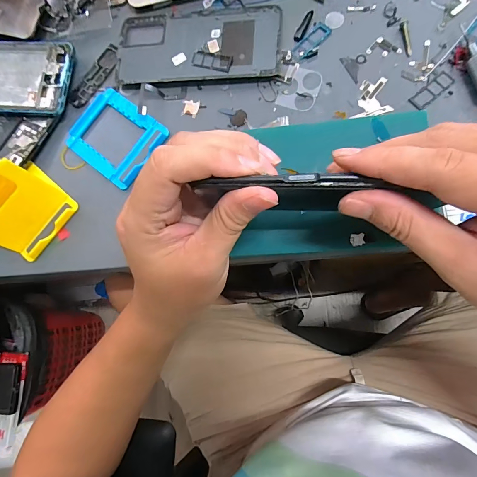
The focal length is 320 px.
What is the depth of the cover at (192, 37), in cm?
30.1
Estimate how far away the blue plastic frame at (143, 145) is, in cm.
30.5
